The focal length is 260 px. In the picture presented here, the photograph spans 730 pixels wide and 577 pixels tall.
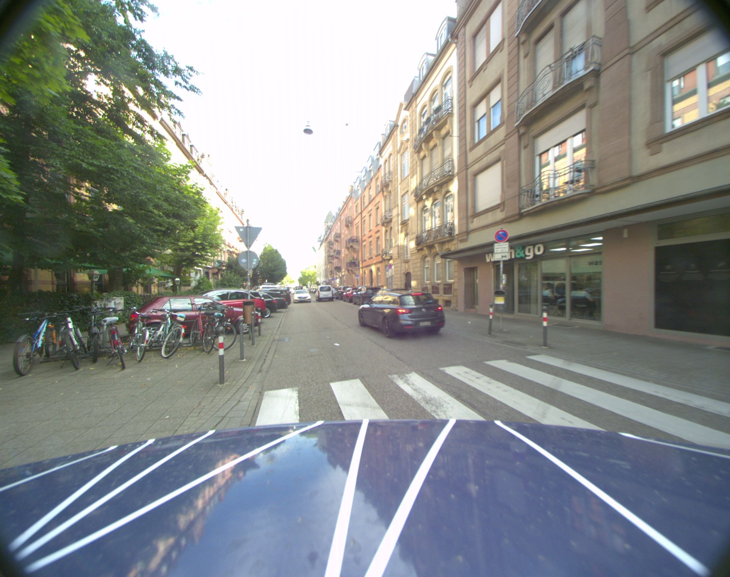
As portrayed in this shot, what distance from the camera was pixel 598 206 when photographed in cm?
770

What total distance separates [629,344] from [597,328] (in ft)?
4.11

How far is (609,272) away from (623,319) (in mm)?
1379

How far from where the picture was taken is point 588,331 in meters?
7.88

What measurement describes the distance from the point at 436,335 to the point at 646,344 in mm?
5054

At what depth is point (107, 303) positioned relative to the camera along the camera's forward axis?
9.75 meters

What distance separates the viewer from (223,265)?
36.6 metres

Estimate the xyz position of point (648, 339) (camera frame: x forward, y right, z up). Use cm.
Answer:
(658, 724, -125)

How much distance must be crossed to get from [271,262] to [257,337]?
59.0m

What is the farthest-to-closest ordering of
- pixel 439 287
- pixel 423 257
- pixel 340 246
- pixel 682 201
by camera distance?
pixel 340 246 > pixel 423 257 > pixel 439 287 > pixel 682 201

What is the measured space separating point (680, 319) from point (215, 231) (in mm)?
21653

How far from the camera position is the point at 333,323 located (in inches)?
493

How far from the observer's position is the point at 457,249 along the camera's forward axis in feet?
47.7

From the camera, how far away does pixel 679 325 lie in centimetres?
607

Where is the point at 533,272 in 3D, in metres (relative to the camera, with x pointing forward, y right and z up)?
(10.09, 6.57, 0.75)

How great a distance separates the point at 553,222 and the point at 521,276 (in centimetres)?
381

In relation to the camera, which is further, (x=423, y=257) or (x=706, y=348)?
(x=423, y=257)

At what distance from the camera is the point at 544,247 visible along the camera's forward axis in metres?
8.83

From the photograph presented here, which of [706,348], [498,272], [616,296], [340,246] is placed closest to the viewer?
[706,348]

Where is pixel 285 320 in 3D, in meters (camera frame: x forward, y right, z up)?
(14.34, -4.53, -1.61)

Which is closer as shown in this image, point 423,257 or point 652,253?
point 652,253

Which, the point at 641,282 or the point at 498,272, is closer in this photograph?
the point at 641,282

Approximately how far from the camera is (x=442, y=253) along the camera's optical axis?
16.1 metres
